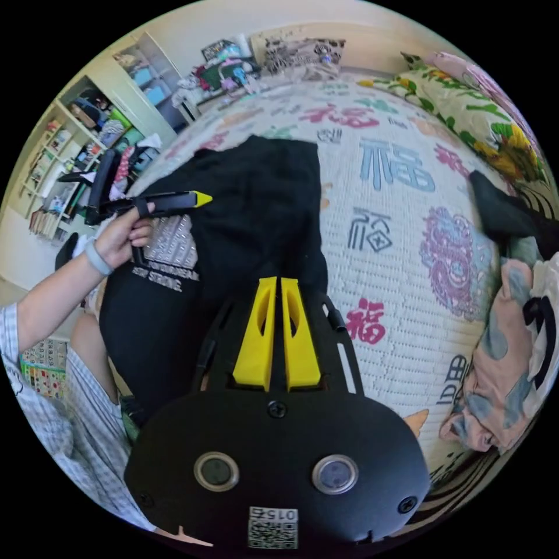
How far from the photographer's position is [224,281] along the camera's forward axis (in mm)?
209

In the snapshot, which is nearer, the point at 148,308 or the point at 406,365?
the point at 406,365

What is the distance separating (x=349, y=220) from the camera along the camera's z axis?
0.19 metres

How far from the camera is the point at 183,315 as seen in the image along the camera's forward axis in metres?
0.22

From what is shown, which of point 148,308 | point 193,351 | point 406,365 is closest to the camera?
point 406,365

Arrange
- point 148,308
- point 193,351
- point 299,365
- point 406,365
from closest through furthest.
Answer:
point 299,365
point 406,365
point 193,351
point 148,308

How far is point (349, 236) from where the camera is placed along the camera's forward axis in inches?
7.46

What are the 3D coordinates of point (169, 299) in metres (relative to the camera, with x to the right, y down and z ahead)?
(-0.185, 0.023, 0.233)

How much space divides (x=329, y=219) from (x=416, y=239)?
121mm

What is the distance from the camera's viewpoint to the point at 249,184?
235 millimetres

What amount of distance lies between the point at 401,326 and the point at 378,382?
0.220 feet

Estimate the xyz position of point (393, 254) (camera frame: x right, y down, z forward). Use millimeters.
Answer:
(137, -37, 170)

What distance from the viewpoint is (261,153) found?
0.822 feet

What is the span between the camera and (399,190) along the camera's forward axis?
0.614 ft

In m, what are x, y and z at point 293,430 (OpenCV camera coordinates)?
(0.004, 0.045, 0.039)

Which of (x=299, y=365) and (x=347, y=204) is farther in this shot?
(x=347, y=204)

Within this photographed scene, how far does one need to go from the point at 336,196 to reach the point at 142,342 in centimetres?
41.6

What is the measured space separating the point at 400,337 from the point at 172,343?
0.31 m

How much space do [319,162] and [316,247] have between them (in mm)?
175

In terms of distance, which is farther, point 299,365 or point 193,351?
point 193,351

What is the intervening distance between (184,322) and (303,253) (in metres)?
0.19

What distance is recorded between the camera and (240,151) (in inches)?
10.54

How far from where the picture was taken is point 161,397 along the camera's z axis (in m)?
0.20
